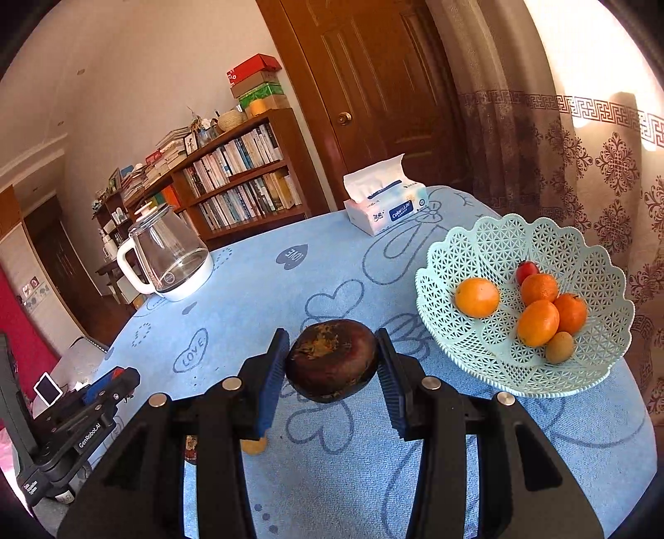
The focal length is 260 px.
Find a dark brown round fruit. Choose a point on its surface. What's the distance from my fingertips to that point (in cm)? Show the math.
Where the fingertips would meet: pixel (331, 342), depth ≈ 12.9 cm
Dark brown round fruit: pixel (332, 365), depth ≈ 9.4 cm
Forward = object depth − fingertip depth = 9.4 − 12.9 = -3.5 cm
Right of the fingertips ≈ 0.0 cm
Down from the fingertips ≈ 0.0 cm
Total distance = √(forward² + right² + down²) = √((-3.5)² + 0.0² + 0.0²) = 3.5 cm
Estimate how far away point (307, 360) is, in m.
0.099
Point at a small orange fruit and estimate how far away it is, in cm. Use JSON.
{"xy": [254, 446], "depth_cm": 17.0}
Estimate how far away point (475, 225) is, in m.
0.248
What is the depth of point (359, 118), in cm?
112.4
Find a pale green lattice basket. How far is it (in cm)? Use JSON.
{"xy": [477, 249], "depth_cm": 24.9}
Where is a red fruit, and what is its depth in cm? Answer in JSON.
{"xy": [526, 270], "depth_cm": 20.5}
